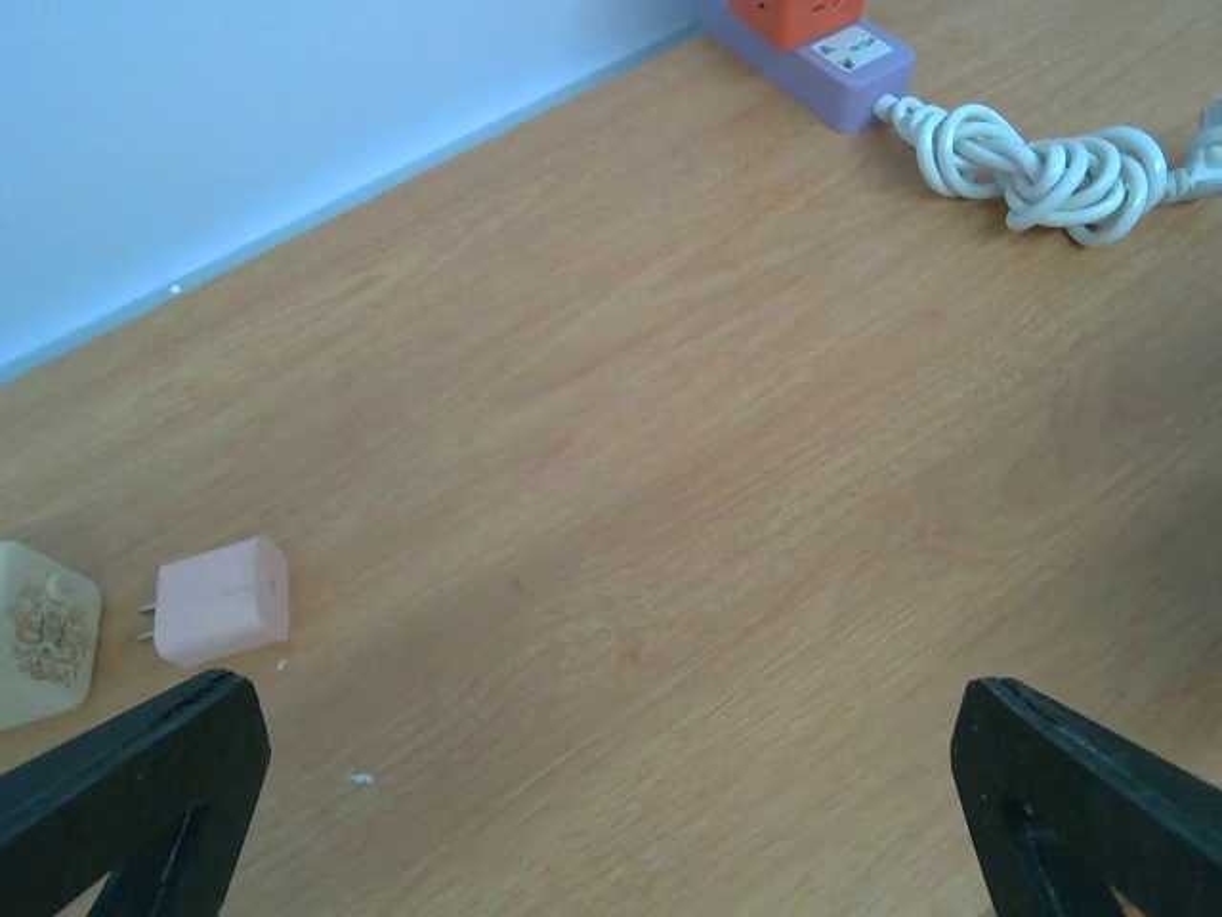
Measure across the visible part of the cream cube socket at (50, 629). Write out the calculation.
True size ~ 6.0 cm
Edges: (50, 560), (50, 715)
Apparent size = 715 - 560 = 155 px
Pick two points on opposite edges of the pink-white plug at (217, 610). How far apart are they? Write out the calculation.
True size ~ 4.2 cm
Edges: (200, 554), (230, 654)
Apparent size = sqrt((230 - 200)**2 + (654 - 554)**2) = 104 px
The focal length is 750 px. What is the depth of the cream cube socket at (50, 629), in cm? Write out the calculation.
Depth = focal length * true size / apparent size = 750 * 6.0 / 155 = 29.0 cm
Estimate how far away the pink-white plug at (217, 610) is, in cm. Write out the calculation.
Depth = focal length * true size / apparent size = 750 * 4.2 / 104 = 30.3 cm
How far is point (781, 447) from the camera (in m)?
0.327
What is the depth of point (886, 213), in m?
0.394
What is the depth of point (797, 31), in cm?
42.3
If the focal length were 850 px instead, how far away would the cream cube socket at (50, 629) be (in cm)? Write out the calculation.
Depth = focal length * true size / apparent size = 850 * 6.0 / 155 = 32.9 cm
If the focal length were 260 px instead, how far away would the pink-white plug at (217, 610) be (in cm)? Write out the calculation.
Depth = focal length * true size / apparent size = 260 * 4.2 / 104 = 10.5 cm
